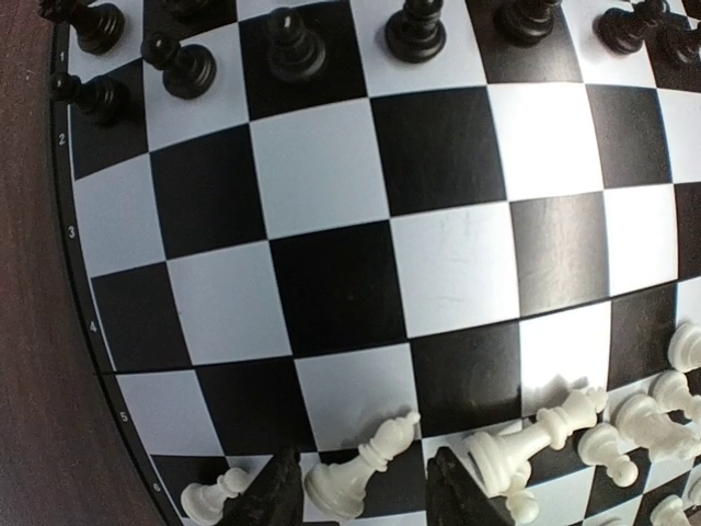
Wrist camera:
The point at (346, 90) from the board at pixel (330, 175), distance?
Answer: approx. 2.3 centimetres
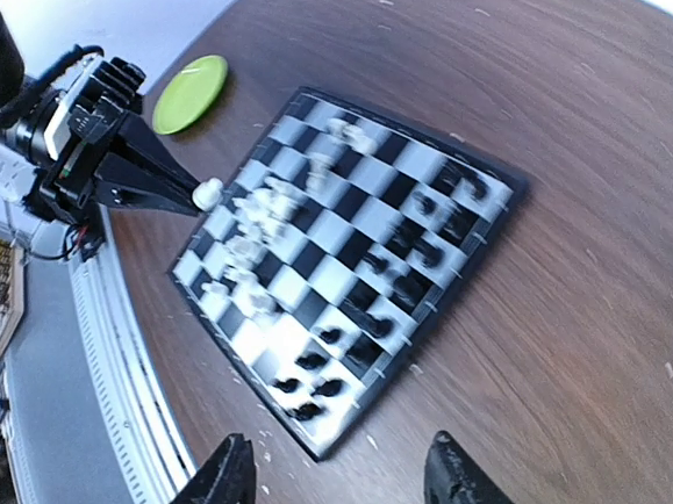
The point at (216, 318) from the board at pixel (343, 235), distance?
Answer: approx. 15.4 centimetres
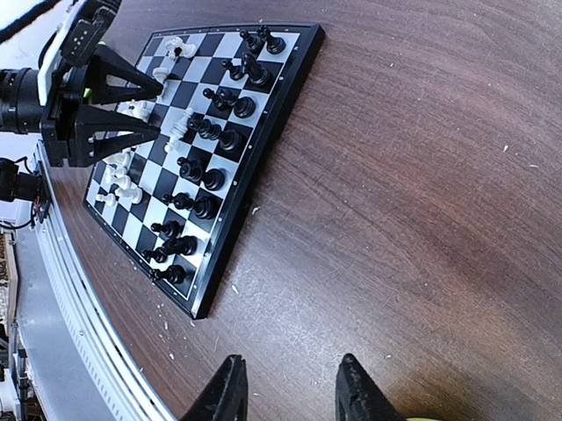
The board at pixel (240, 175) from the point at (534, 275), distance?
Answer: approx. 22.7 centimetres
